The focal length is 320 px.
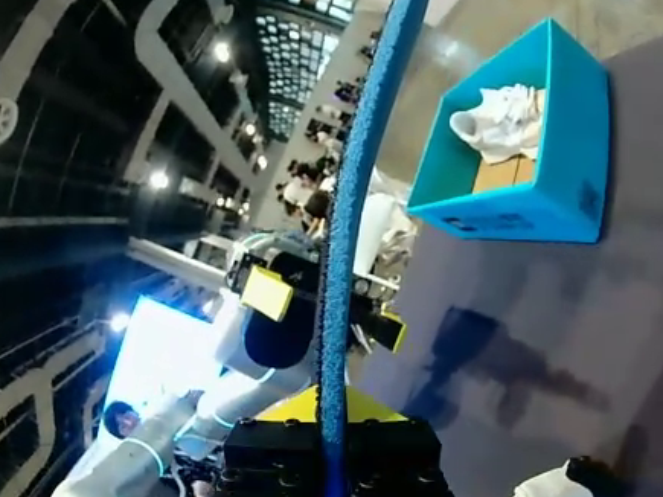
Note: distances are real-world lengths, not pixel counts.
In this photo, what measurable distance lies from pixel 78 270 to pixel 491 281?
637.6 cm

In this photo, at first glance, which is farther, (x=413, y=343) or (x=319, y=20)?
(x=319, y=20)

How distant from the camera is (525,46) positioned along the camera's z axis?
0.37 m

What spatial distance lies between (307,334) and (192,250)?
7164 millimetres

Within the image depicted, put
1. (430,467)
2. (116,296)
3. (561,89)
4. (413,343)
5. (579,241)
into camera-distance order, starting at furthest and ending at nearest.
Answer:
1. (116,296)
2. (413,343)
3. (579,241)
4. (561,89)
5. (430,467)

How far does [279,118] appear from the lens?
736.4cm

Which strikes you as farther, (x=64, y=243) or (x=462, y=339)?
(x=64, y=243)

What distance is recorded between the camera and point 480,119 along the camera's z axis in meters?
0.50

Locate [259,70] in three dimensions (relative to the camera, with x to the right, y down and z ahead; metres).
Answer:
(-1.795, -4.504, 7.083)

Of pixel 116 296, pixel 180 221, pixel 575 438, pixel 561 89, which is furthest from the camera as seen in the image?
pixel 180 221

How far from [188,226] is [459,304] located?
285.09 inches

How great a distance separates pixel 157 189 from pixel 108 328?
3187 mm

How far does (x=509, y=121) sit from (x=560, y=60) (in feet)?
0.53

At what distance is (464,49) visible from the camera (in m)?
3.02

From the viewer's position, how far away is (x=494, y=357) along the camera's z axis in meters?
0.42

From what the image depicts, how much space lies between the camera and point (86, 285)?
4.82 metres

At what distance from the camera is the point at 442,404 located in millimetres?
488

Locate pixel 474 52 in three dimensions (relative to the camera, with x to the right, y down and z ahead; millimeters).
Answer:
(1516, -2131, 2731)

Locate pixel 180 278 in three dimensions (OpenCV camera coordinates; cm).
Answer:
(-306.8, 56.9, 600.3)

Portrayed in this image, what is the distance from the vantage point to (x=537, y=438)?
0.28 metres

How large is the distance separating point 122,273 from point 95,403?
3.11m

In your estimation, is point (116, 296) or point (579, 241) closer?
point (579, 241)

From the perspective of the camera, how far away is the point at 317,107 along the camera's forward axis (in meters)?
6.92
